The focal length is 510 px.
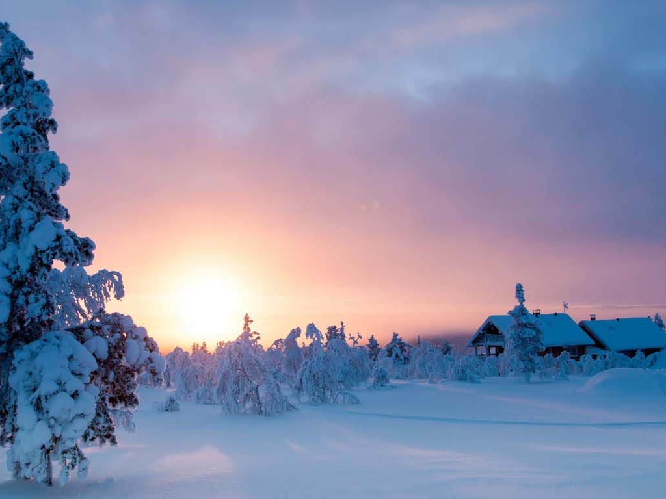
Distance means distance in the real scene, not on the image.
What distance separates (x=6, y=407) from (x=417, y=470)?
8.83 meters

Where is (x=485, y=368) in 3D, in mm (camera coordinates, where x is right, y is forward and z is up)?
(17982, 62213, -14121)

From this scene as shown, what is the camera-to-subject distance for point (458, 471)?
1085cm

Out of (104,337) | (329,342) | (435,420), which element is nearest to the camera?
(104,337)

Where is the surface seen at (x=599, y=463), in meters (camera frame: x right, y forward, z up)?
(5.82, 11.66, -4.70)

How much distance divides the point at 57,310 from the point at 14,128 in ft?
13.6

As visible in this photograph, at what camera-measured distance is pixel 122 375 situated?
11.4 meters

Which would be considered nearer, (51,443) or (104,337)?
(51,443)

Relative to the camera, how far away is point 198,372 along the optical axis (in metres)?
46.3

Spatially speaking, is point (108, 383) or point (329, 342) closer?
point (108, 383)

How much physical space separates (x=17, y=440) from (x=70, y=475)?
3142 millimetres

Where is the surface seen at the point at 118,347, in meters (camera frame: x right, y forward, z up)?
(-4.88, 11.31, -2.23)

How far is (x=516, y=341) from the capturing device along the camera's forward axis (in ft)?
169

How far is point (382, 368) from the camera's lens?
153 ft

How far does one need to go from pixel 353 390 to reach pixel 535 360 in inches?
729

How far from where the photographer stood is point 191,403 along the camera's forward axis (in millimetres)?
37054

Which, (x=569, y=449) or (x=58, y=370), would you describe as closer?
(x=58, y=370)

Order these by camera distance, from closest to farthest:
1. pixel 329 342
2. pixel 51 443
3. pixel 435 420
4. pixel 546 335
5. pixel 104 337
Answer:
pixel 51 443 → pixel 104 337 → pixel 435 420 → pixel 329 342 → pixel 546 335

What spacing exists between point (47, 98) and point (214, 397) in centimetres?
2112

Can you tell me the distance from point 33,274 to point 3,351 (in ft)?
5.53

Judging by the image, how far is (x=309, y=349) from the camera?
124 ft

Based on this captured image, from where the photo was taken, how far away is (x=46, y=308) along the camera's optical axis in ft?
34.6

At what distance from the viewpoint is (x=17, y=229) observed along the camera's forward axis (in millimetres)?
10588
